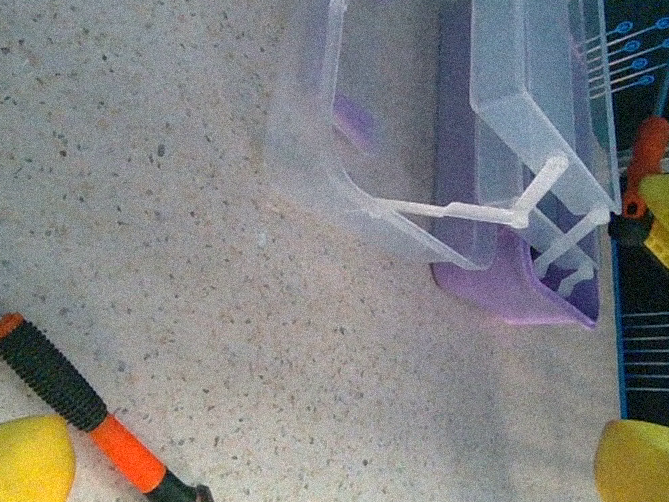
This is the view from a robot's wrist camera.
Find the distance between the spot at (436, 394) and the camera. I'd say 0.355 m.
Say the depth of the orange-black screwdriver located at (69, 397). That's 0.167 m.
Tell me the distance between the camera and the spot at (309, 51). I'd estimate 0.253 m.
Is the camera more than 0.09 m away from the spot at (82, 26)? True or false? true
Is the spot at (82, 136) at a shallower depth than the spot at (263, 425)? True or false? true
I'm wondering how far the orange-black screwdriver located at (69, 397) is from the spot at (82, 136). I get 0.095 m.
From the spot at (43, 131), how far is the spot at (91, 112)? It's about 0.020 m.
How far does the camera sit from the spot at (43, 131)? Around 0.184 m.
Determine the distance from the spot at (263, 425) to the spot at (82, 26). Looks like 0.184 m.
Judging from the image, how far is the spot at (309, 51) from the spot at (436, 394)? Close to 0.233 m.
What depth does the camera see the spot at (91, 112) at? Its depth is about 0.198 m.
